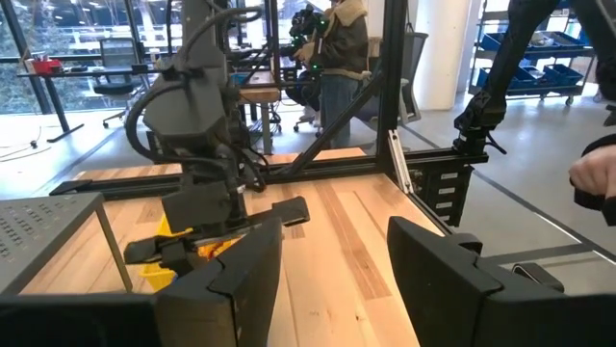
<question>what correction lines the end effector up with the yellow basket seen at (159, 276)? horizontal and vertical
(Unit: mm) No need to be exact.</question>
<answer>left by 195 millimetres and down by 187 millimetres</answer>
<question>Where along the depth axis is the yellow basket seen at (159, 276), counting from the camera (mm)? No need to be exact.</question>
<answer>377 millimetres</answer>
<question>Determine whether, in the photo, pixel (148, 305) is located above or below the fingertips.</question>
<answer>below</answer>
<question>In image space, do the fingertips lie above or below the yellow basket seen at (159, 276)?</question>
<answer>above</answer>
